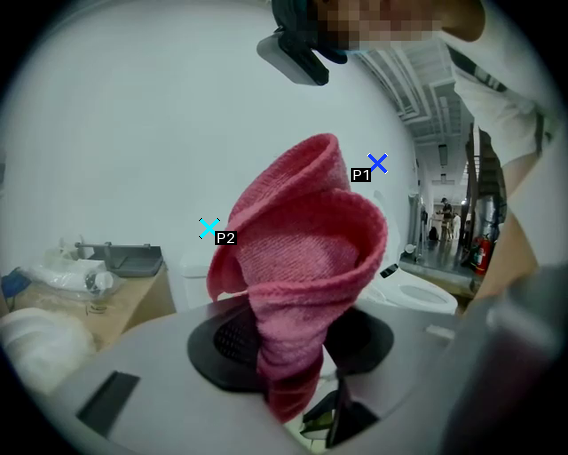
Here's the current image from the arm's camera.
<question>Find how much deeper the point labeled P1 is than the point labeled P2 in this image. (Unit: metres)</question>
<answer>Roughly 0.464 m.</answer>
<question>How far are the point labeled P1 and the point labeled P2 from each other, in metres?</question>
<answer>~1.208 m</answer>
